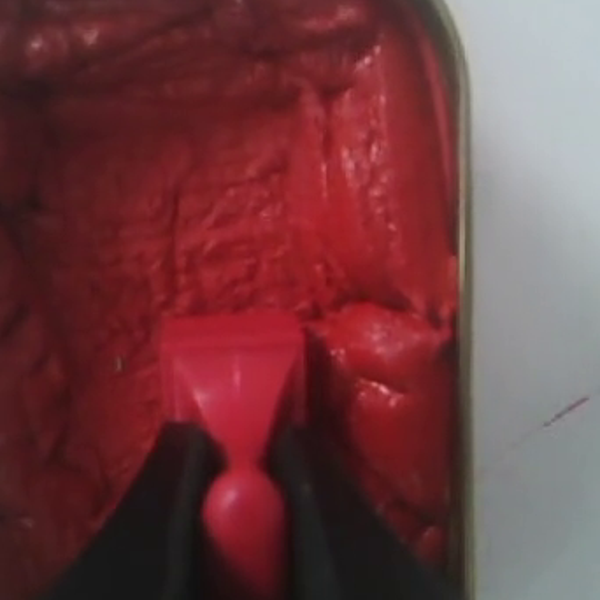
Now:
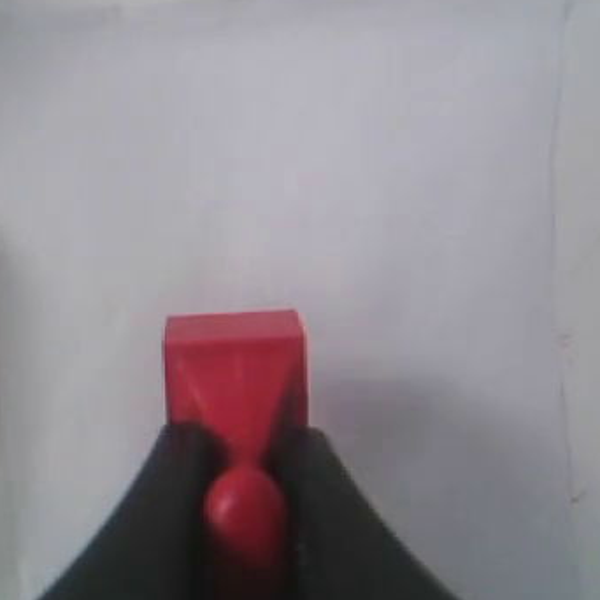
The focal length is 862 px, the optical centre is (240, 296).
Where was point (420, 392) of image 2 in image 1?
out of view
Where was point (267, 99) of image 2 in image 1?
out of view
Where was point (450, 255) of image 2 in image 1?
out of view
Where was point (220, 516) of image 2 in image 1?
moved
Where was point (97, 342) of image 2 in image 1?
out of view
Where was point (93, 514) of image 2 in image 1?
out of view
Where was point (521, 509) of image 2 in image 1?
out of view
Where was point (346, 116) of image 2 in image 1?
out of view
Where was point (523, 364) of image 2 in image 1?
out of view
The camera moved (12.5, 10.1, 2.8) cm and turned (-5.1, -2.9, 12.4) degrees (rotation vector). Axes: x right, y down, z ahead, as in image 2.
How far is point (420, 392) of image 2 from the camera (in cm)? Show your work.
In image 1: out of view, so can't triangulate
Depth by eye ≈ 16.3 cm
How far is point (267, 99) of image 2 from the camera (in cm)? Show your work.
In image 1: out of view, so can't triangulate
Depth by eye ≈ 15.2 cm
